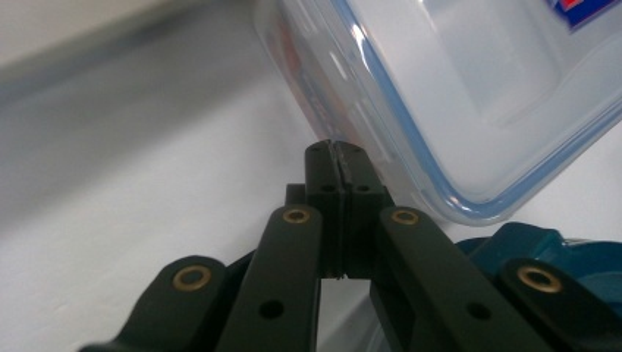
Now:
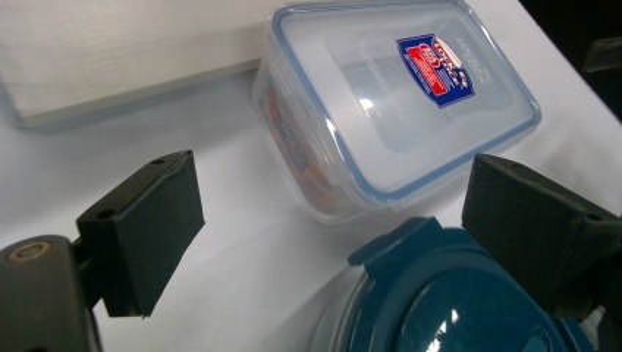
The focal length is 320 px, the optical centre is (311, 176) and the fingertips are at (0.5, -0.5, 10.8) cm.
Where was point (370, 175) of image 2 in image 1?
[455, 172]
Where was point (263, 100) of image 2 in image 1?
[272, 34]
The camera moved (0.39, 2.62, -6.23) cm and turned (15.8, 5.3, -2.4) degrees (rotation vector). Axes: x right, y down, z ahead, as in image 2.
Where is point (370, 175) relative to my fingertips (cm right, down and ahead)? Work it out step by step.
Same point in image 1: (455, 172)
Lens distortion: small
With the camera's turn undone = (455, 172) rotated by (-15.8, -5.3, 2.4) degrees = (423, 266)
Shift in y = 266 - 175 = 91 px
Pixels from centre = 266 - 176 = 90 px
Depth = (focal length * move down - pixels from centre * move ahead) / shift = (320 * 2.62 - 90 * (-6.23)) / 91 = (838.4 - (-560.7)) / 91 = 1399.1 / 91 = 15.4 cm
Right of the camera = (x - centre x) * depth / focal length = (370 - 311) * 15.4 / 320 = 2.8 cm
Down from the camera = (y - centre y) * depth / focal length = (175 - 176) * 15.4 / 320 = 0.0 cm
From the fingertips = (right, down, depth) - fingertips = (2.8, 0.0, 15.4) - (0.5, -0.5, 10.8) = (2.3, 0.5, 4.6) cm
If I closed now, would that point be between the fingertips? no
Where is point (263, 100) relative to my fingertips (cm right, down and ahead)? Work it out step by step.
Same point in image 1: (272, 34)
Lens distortion: small
With the camera's turn undone = (272, 34) rotated by (-15.8, -5.3, 2.4) degrees = (249, 127)
Shift in y = 127 - 100 = 27 px
Pixels from centre = 127 - 176 = -49 px
Depth = (focal length * move down - pixels from centre * move ahead) / shift = (320 * 2.62 - (-49) * (-6.23)) / 27 = (838.4 - 305.27) / 27 = 533.13 / 27 = 19.7 cm
Right of the camera = (x - centre x) * depth / focal length = (263 - 311) * 19.7 / 320 = -3.0 cm
Down from the camera = (y - centre y) * depth / focal length = (100 - 176) * 19.7 / 320 = -4.7 cm
From the fingertips = (right, down, depth) - fingertips = (-3.0, -4.7, 19.7) - (0.5, -0.5, 10.8) = (-3.5, -4.2, 8.9) cm
If I closed now, would that point be between the fingertips? no
